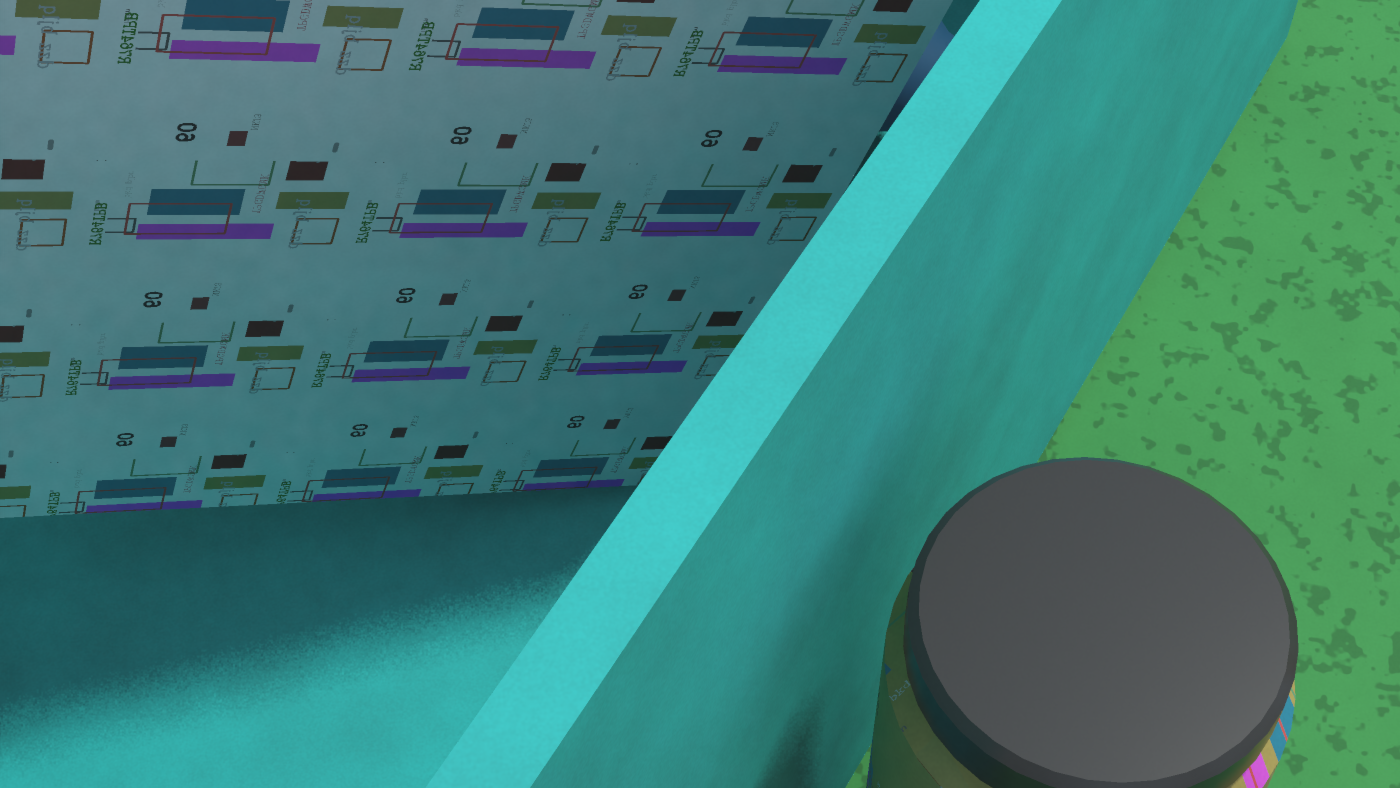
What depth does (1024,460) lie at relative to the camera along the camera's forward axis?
60.4 centimetres

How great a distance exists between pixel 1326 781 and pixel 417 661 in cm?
23.3

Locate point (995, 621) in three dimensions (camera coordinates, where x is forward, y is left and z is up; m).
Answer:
(0.423, -0.055, -0.042)

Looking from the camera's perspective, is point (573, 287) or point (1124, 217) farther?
point (1124, 217)

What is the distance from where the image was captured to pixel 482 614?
594 millimetres

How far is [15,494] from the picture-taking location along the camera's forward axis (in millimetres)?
542

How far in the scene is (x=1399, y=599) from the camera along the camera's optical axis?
602 mm

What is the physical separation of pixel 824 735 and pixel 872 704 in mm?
41

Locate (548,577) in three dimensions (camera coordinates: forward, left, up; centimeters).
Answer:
(60.1, 4.0, -4.8)

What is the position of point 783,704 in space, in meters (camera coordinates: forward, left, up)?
(0.461, -0.017, -0.063)

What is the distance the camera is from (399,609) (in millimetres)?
595

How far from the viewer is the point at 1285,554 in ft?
2.000

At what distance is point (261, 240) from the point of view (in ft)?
1.580

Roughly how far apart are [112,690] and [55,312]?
0.135m

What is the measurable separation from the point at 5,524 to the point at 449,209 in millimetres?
195

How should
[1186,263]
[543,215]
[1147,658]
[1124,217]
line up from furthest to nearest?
[1186,263], [1124,217], [543,215], [1147,658]

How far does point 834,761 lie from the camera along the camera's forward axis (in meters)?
0.540

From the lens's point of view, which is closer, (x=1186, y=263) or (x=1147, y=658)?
(x=1147, y=658)

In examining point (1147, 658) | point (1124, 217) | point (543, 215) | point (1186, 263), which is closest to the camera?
point (1147, 658)

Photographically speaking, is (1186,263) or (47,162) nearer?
(47,162)

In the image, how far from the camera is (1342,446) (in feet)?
2.066

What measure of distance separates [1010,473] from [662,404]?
154 millimetres

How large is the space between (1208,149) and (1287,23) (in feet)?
0.217
